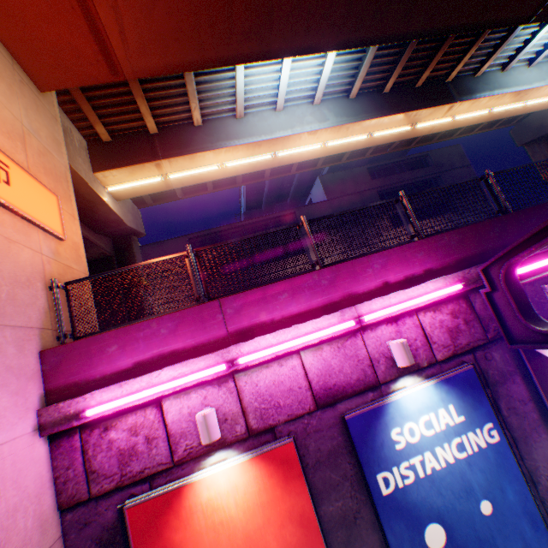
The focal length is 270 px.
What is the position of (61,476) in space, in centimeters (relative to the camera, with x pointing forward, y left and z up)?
(401, 312, -296)

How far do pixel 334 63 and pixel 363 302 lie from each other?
10.6 metres

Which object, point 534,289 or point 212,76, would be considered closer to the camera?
point 534,289

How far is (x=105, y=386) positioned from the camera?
4.41m

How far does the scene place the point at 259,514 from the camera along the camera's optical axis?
13.4 feet

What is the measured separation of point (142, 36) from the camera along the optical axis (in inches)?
260

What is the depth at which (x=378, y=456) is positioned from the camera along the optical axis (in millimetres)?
4469

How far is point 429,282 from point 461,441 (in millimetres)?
2777

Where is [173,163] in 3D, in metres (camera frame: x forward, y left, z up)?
(11.03, 4.05, 4.46)

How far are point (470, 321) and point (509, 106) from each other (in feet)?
54.6

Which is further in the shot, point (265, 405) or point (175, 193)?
point (175, 193)

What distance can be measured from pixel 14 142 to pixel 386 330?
316 inches

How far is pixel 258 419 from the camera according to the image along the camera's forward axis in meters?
4.50

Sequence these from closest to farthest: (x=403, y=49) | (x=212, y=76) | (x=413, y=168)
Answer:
(x=212, y=76), (x=403, y=49), (x=413, y=168)

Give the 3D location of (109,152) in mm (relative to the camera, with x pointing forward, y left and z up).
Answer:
(10492, 6312, 4640)

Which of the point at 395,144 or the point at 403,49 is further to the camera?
the point at 395,144

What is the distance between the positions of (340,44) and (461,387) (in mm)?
9809

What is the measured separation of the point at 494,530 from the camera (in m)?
4.39

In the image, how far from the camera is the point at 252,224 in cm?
2838

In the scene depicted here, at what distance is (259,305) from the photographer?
502cm

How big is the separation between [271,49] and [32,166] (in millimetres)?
6880

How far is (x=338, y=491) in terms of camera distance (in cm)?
441

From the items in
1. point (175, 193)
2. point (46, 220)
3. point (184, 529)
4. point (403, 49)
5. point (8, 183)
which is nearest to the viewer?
point (184, 529)
